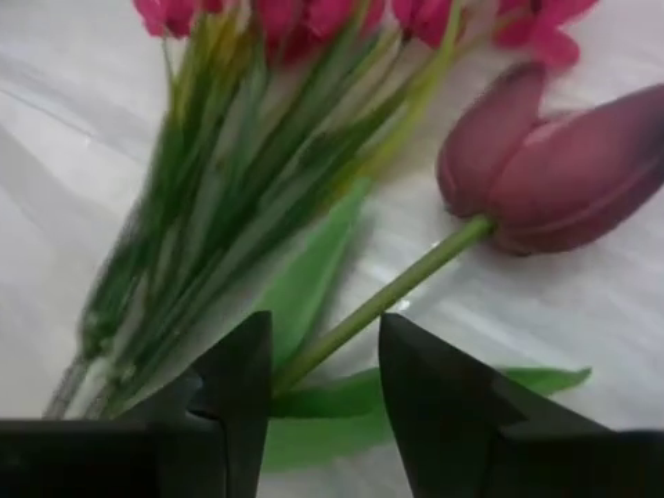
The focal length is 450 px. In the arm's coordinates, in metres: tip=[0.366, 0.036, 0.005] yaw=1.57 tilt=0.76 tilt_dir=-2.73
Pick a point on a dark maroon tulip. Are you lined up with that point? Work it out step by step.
Dark maroon tulip: pixel (574, 152)
Where the gripper would land if lowered vertically: (330, 327)
Offset right in the picture ≈ 0.051 m
Offset up in the picture ≈ 0.022 m
Picture right, in the arm's axes = (cos(yaw), sin(yaw)) = (cos(1.57), sin(1.57)) = (0.001, 1.000)
Picture up, in the arm's axes = (-sin(yaw), cos(yaw)) = (-1.000, 0.001)
Move = offset right × picture right + offset up × picture up = 0.051 × (0.001, 1.000) + 0.022 × (-1.000, 0.001) = (-0.022, 0.051) m
Target = tip + move = (0.366, 0.036) + (-0.022, 0.051) = (0.344, 0.087) m
Distance to move = √((-0.022)² + 0.051²) = 0.056 m
Lined up (within 0.02 m)? 0.056 ≥ 0.02, so no
